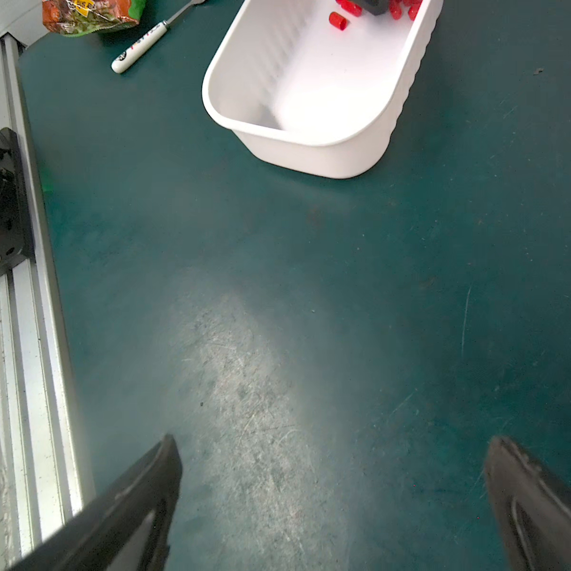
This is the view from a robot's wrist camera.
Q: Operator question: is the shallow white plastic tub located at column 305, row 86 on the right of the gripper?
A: no
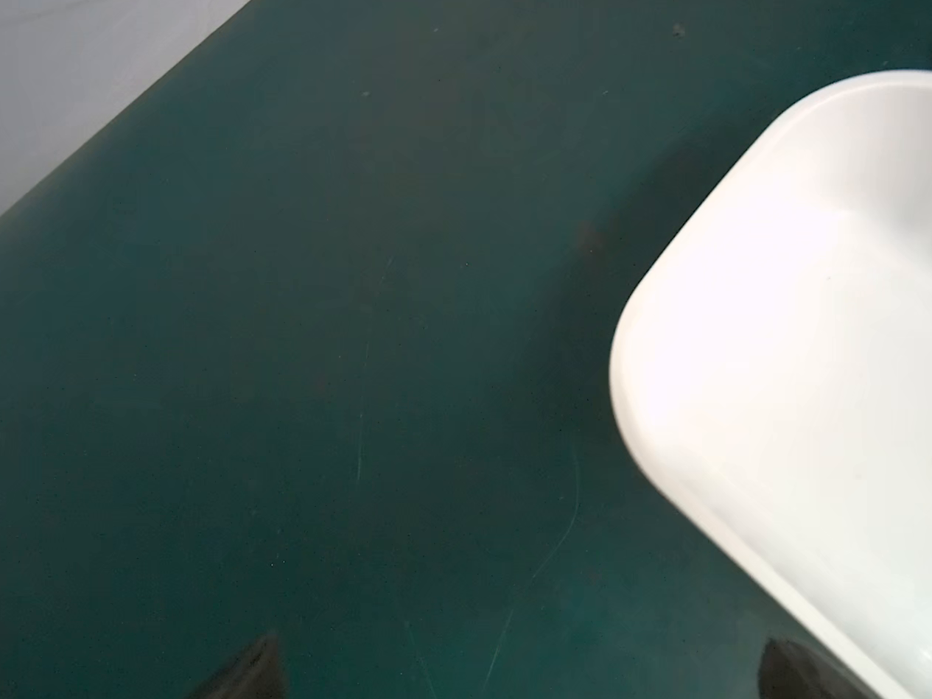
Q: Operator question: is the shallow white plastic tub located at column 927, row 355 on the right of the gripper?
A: yes
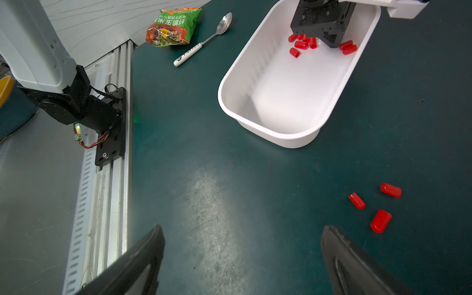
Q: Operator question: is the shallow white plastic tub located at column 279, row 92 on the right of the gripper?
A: yes
